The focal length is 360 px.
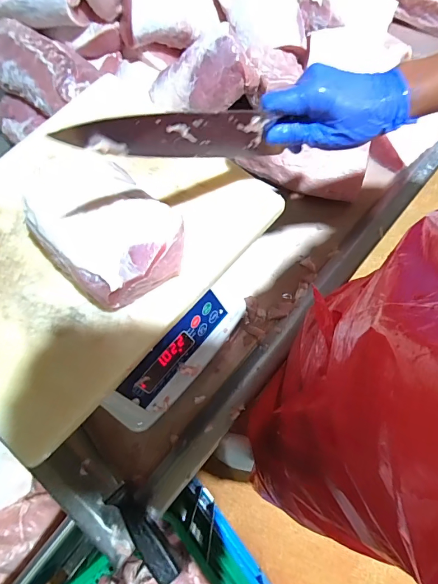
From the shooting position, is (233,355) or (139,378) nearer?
(139,378)

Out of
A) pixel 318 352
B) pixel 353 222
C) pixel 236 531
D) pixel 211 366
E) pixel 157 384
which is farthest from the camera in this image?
pixel 236 531

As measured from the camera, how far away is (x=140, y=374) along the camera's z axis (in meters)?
0.438

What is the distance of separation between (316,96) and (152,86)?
1.273 feet

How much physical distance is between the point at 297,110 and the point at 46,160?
302 millimetres

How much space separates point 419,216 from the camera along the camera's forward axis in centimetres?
154.2

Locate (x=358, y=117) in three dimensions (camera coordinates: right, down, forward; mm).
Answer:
(127, -160, 333)

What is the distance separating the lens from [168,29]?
0.594 meters

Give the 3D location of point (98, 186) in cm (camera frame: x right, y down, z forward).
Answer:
(-12.2, -10.6, 36.7)

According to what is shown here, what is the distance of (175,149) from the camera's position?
0.997 ft

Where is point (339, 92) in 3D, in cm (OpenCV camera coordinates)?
(10.8, -18.0, 32.8)

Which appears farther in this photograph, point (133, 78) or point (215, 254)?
point (133, 78)

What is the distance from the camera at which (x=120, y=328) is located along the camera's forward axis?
1.236 ft

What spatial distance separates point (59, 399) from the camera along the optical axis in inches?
14.03

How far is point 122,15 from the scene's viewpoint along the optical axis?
0.598 m

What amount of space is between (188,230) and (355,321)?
226mm

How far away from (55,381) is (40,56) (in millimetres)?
515

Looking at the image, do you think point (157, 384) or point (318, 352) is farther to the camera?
point (157, 384)

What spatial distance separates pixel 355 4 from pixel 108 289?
747 mm

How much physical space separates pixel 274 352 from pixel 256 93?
43.4cm

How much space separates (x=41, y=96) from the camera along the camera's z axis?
57.9cm

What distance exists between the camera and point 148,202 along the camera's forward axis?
1.217 feet

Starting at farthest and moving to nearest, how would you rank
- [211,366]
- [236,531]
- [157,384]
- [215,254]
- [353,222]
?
[236,531] → [353,222] → [211,366] → [157,384] → [215,254]
